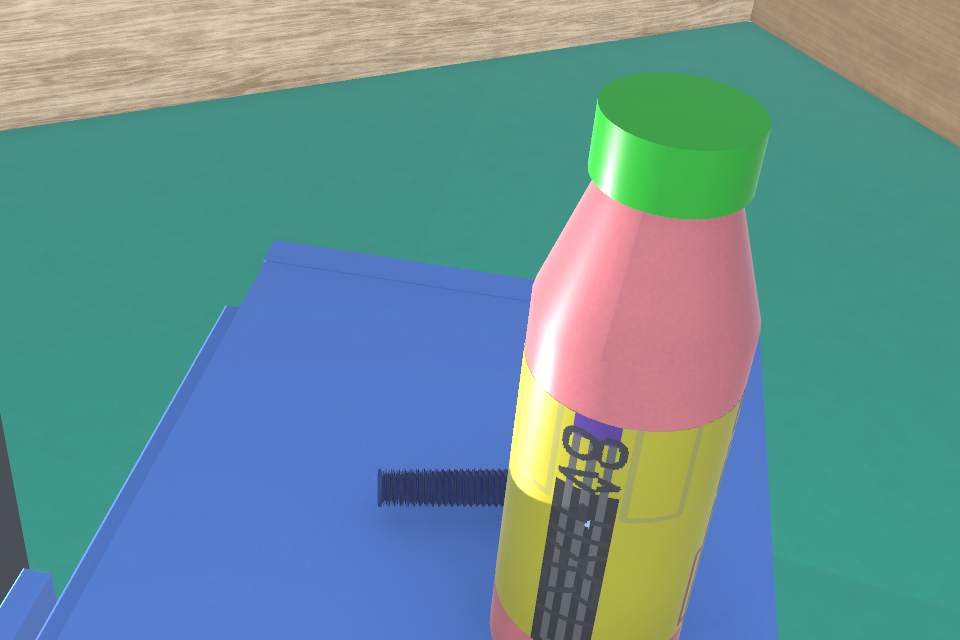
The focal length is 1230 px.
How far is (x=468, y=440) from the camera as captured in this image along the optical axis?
34.1cm

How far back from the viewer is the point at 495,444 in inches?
13.40

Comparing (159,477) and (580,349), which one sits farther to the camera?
(159,477)

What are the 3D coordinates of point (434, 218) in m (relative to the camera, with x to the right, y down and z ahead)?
(-0.109, -0.242, 2.944)

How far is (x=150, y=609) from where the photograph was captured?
284mm

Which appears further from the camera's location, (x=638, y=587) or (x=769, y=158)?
(x=769, y=158)

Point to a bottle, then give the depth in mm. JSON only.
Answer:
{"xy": [633, 368], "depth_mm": 219}

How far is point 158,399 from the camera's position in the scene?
2328mm

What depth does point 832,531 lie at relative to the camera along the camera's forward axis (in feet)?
7.180

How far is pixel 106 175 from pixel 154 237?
1.021 feet

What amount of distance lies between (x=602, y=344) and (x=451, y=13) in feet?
11.373

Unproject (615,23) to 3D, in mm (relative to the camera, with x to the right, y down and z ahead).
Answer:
(426, -932, 3881)

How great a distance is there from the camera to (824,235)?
119.33 inches

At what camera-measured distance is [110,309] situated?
2.545 m

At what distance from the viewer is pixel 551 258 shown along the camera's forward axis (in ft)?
0.759

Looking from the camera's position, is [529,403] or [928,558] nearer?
[529,403]

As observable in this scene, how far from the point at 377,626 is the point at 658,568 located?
7.3cm
